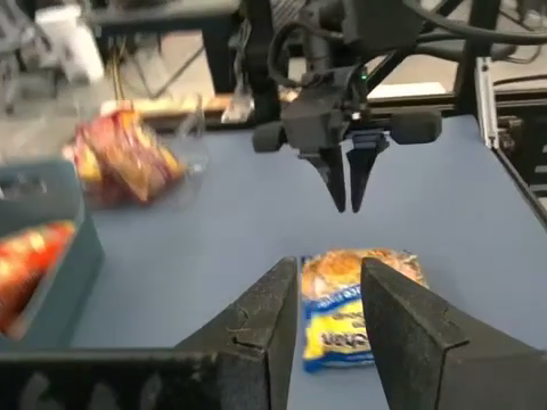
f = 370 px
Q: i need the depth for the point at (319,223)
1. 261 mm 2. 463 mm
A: 2
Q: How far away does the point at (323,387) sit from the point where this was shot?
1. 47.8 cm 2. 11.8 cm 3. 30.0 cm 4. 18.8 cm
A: 3
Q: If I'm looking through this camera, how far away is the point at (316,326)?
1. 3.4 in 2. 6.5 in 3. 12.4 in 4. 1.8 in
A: 3
